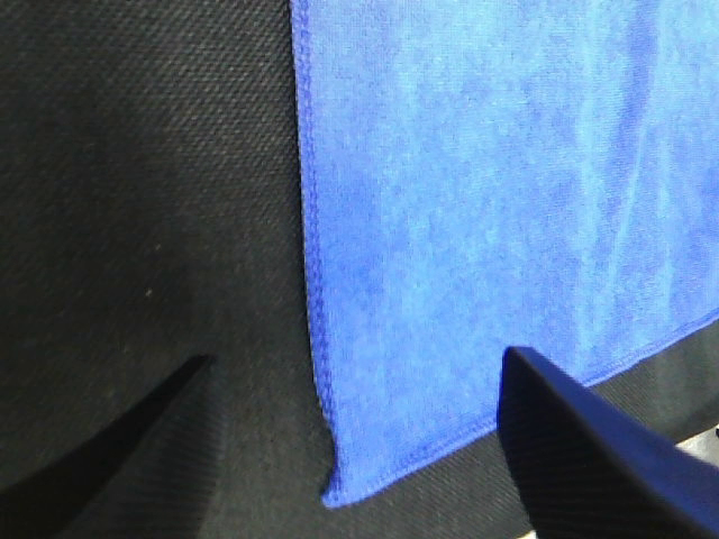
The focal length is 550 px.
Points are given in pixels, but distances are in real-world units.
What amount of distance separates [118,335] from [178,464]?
5.4cm

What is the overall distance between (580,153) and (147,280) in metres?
0.181

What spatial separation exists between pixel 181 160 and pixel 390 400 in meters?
0.103

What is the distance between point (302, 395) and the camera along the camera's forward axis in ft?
0.549

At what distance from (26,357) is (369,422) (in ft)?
0.333

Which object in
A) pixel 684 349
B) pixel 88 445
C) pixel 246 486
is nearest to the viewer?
pixel 88 445

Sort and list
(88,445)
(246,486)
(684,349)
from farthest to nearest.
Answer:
(684,349) > (246,486) > (88,445)

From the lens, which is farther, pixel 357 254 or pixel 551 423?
pixel 357 254

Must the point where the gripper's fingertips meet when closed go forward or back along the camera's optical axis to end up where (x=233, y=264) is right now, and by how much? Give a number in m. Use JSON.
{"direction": "forward", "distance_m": 0.030}

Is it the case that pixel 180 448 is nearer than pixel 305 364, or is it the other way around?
pixel 180 448

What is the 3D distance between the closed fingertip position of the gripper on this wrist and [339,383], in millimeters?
54

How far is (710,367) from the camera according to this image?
0.329m

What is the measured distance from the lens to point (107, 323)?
0.442 ft

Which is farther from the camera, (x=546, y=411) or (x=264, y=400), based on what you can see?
(x=264, y=400)

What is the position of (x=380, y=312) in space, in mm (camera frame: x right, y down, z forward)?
(7, 22, 180)

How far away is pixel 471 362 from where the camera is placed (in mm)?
207

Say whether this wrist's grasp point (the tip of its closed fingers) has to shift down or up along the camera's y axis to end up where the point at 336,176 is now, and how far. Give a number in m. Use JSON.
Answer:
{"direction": "up", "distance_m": 0.052}

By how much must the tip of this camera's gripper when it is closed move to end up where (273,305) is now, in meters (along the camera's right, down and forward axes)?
(-0.024, -0.014, 0.038)

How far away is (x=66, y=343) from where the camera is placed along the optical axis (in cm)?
13.0

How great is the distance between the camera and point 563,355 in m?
0.238

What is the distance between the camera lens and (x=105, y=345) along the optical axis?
0.442ft

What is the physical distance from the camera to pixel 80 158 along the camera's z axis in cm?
12.8

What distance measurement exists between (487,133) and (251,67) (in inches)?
3.63

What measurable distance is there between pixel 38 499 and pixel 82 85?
9.2 centimetres

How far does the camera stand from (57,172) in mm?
126

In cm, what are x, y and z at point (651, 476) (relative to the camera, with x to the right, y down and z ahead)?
(3.7, 3.0, 7.1)

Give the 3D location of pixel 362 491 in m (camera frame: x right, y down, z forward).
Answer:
(0.002, 0.080, 0.181)
